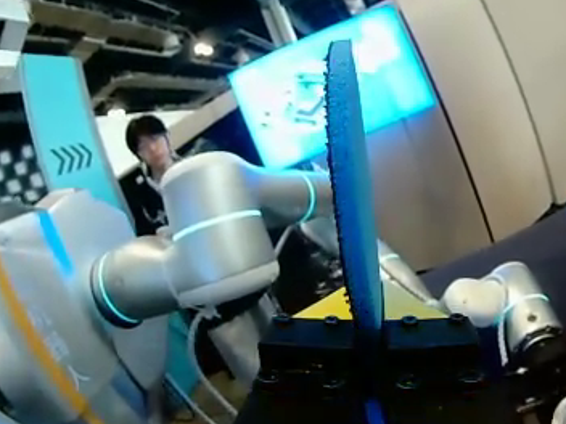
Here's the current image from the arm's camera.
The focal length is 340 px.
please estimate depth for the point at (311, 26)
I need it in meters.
6.178 meters
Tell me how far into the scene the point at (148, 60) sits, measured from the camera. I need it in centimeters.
539.3 centimeters
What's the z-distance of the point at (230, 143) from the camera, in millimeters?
2503 millimeters
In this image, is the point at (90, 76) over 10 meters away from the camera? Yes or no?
no
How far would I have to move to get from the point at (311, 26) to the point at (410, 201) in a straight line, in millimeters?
5613 millimeters
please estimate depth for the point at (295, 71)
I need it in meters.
1.780 meters
